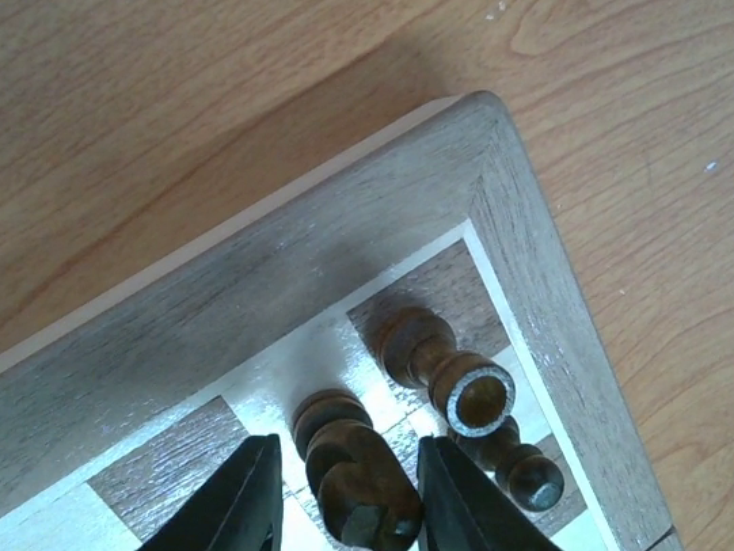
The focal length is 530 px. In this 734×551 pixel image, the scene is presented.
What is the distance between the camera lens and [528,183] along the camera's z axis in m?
0.12

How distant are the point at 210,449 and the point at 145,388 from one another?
0.02m

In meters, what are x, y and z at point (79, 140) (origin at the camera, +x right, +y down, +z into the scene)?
(-0.061, -0.029, 0.109)

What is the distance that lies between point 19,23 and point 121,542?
0.348 ft

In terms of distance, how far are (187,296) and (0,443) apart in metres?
0.04

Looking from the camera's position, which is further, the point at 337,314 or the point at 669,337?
the point at 669,337

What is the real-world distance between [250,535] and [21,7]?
4.21 inches

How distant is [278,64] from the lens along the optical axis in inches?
4.71

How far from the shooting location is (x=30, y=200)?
10.9 cm

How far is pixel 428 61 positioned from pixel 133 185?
7.6cm

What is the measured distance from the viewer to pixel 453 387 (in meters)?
0.09

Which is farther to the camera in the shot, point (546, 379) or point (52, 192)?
point (546, 379)

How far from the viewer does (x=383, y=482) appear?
89 millimetres

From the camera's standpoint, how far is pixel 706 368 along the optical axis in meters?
0.19

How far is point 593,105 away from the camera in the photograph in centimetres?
15.0

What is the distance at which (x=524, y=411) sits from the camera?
13.2 cm

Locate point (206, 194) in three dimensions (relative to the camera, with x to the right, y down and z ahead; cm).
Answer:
(-3.7, -1.9, 12.1)

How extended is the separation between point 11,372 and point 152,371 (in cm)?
2.5

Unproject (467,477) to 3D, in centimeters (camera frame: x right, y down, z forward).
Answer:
(1.4, 2.8, 7.4)

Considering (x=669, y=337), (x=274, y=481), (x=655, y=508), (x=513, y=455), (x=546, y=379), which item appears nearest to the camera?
(x=274, y=481)

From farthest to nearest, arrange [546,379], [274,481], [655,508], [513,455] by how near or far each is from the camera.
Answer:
1. [655,508]
2. [546,379]
3. [513,455]
4. [274,481]

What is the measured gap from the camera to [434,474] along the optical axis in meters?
0.08

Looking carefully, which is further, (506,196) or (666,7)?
(666,7)
